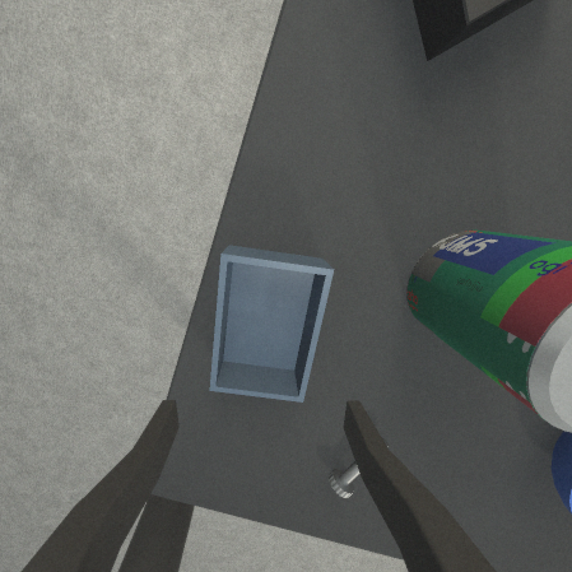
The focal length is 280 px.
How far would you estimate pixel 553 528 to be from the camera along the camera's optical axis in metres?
0.294

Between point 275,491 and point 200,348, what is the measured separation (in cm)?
17.2

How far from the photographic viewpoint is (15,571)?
1386 millimetres

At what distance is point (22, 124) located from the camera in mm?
856

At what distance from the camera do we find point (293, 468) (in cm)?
25.4

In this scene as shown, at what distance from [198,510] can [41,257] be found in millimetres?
1392

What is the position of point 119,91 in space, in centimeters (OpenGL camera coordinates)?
(-49.6, 56.1, -85.7)

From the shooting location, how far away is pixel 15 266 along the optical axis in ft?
3.137

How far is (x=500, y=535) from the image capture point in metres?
0.294

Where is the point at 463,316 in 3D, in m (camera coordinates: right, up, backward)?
(0.088, -0.017, -0.149)

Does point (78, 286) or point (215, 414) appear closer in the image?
point (215, 414)

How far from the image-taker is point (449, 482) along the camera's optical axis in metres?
0.269

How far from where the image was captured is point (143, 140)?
0.892 meters

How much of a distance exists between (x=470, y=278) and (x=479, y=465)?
0.737ft

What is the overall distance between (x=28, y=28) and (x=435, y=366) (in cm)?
127.2

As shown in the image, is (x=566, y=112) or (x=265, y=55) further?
(x=265, y=55)

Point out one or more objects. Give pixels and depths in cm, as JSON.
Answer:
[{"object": "bolt", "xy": [345, 479], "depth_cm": 24.0}, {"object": "can", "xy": [530, 320], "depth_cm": 11.5}, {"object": "tray", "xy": [268, 322], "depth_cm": 21.1}]
